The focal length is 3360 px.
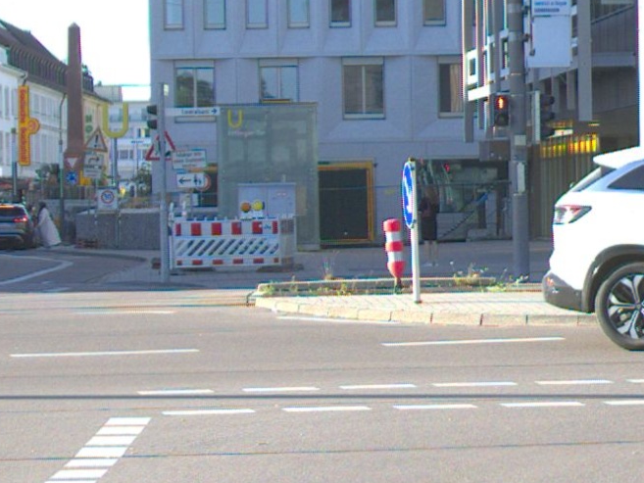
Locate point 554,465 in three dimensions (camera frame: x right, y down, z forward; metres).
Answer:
(1.17, 1.12, 16.94)

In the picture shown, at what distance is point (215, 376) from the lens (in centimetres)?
2403

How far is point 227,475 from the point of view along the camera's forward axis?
54.1 feet

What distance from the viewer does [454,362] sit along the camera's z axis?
24.9 metres

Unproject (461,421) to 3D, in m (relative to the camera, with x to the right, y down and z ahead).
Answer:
(0.82, 1.06, 19.72)

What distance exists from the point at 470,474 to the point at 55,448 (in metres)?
3.03

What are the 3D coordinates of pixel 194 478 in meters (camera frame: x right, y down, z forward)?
(-0.62, 1.15, 16.51)

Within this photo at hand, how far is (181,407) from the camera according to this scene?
841 inches

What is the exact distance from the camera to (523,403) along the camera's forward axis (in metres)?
21.2

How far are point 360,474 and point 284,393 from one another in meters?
5.80

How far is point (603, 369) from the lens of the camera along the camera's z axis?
24.4 metres

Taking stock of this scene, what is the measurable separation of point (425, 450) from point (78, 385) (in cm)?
551

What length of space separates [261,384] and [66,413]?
9.28 feet

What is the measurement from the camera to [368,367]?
24.7 meters

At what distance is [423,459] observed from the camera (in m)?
17.5

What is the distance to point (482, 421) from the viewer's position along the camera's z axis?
19.7 m
